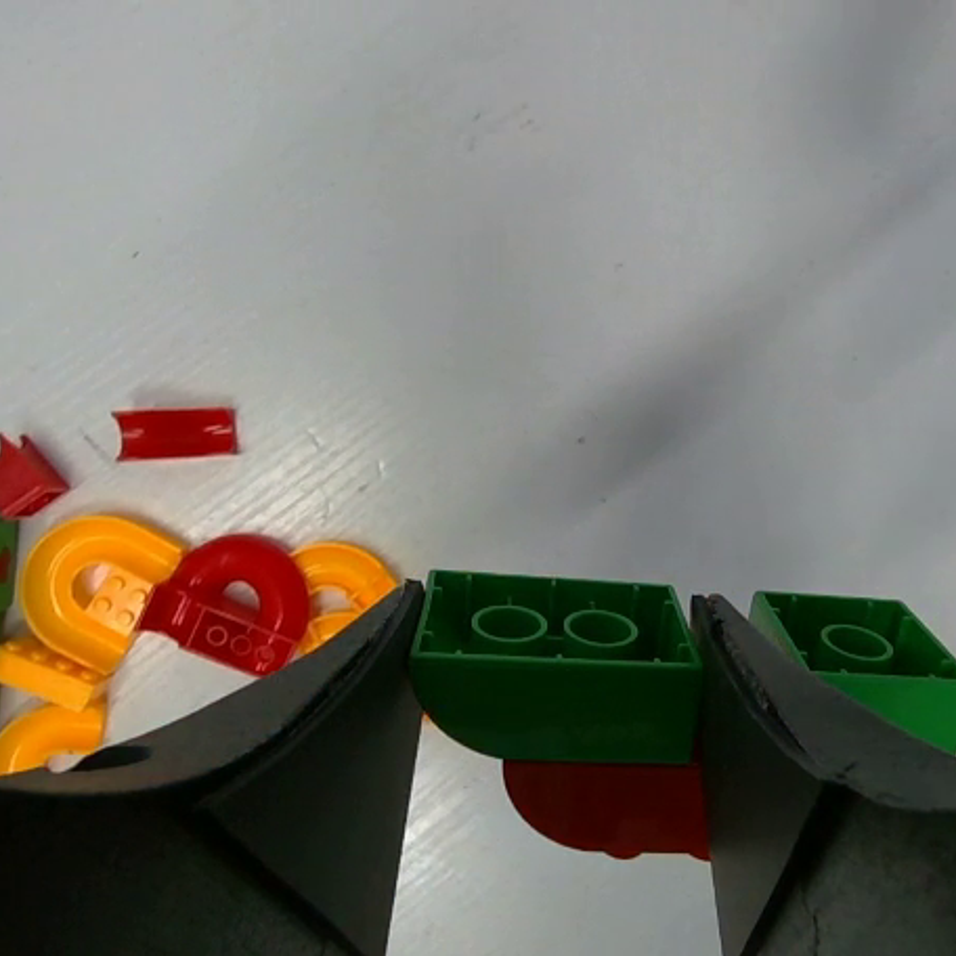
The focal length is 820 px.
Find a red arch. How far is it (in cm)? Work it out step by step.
Pixel: (237, 598)
Edge pixels: (173, 572), (306, 625)
Apparent size = sqrt((306 - 173)^2 + (625 - 572)^2) = 143 px
Real size: about 4.7 cm
Depth = focal length * real size / apparent size = 820 * 4.7 / 143 = 27.0 cm
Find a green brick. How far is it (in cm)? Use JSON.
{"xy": [556, 667], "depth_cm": 12.8}
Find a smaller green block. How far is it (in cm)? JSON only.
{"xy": [864, 663], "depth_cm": 14.2}
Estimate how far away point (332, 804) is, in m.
0.09
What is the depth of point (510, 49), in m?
0.28
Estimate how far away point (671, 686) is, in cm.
13.1
